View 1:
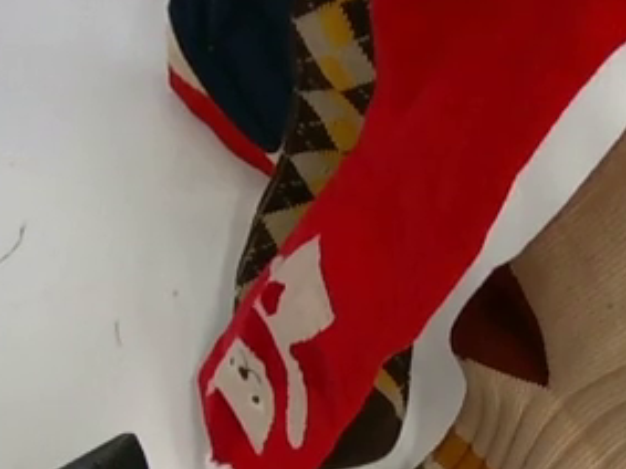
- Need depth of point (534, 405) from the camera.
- around 0.261 metres
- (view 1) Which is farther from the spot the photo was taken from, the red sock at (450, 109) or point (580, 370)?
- point (580, 370)
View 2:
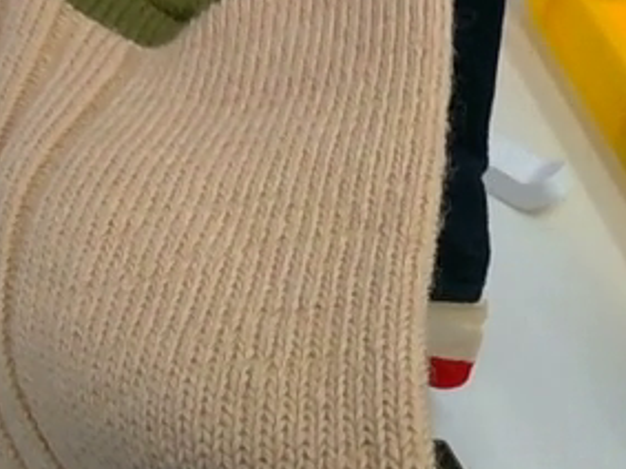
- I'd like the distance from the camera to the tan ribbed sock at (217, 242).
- around 0.096 metres
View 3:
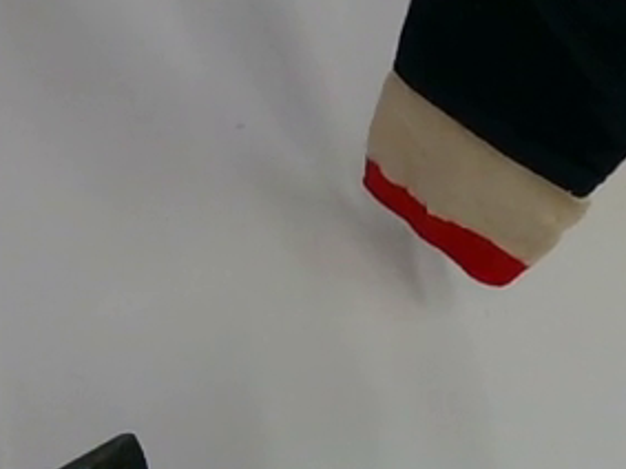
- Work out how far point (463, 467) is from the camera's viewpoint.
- around 0.307 metres
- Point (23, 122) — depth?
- around 0.307 metres
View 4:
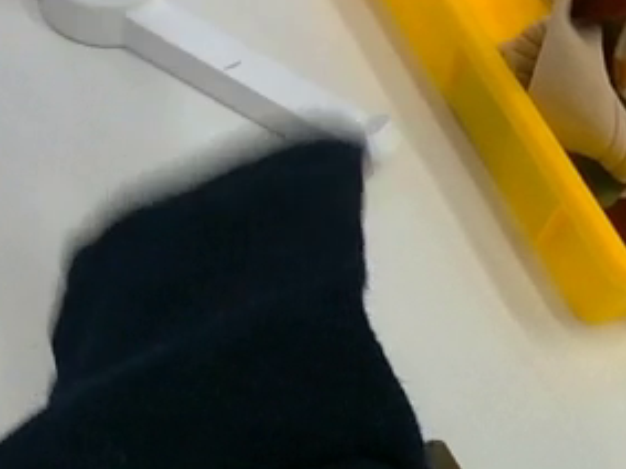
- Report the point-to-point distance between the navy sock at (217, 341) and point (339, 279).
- around 0.023 metres
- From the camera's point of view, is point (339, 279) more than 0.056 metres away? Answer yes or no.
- yes
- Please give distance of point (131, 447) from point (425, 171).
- around 0.372 metres
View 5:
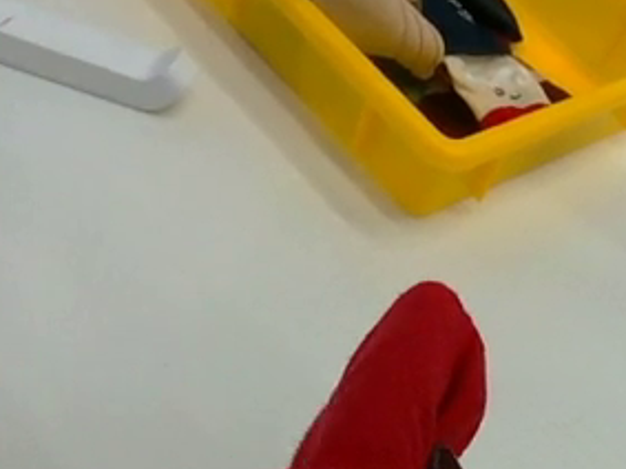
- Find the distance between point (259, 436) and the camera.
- around 0.366 metres
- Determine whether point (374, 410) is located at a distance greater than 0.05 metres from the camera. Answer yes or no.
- yes
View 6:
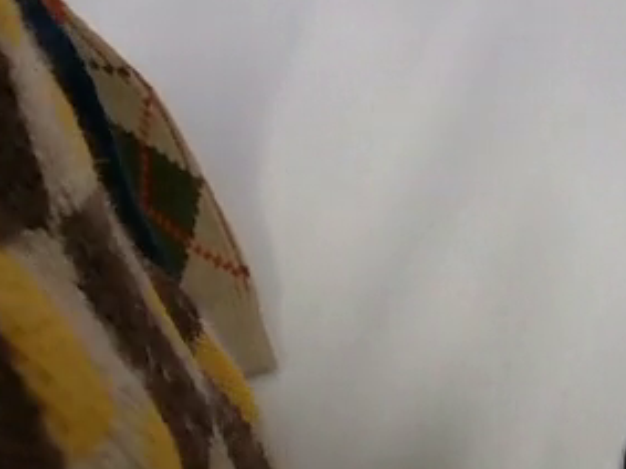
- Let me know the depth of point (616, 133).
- around 0.265 metres
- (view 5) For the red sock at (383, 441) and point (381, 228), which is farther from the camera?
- point (381, 228)
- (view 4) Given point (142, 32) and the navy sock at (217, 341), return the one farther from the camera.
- point (142, 32)
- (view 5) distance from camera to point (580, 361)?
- around 0.430 metres
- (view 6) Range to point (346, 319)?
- around 0.240 metres
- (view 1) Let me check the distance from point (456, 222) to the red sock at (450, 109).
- around 0.026 metres
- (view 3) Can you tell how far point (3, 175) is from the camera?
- around 0.296 metres
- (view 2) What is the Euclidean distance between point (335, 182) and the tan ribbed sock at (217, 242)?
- around 0.014 metres
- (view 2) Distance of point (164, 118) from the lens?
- around 0.106 metres
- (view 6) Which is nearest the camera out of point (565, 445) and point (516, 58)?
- point (565, 445)
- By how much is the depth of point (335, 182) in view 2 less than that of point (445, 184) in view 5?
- 0.362 metres
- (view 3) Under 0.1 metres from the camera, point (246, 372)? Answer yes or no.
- no
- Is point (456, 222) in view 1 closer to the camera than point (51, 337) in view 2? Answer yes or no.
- no
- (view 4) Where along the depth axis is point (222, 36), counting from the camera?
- around 0.501 metres
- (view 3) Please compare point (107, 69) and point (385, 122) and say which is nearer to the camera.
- point (385, 122)
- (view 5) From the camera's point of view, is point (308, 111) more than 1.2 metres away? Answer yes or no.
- no
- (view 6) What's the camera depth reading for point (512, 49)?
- around 0.284 metres
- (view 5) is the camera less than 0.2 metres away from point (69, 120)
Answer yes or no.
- no
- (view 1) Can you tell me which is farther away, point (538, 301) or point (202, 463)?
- point (202, 463)
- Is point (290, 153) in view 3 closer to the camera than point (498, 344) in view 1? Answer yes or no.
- no
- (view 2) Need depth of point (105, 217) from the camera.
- around 0.101 metres
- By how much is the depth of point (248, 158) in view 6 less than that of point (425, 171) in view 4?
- 0.224 metres
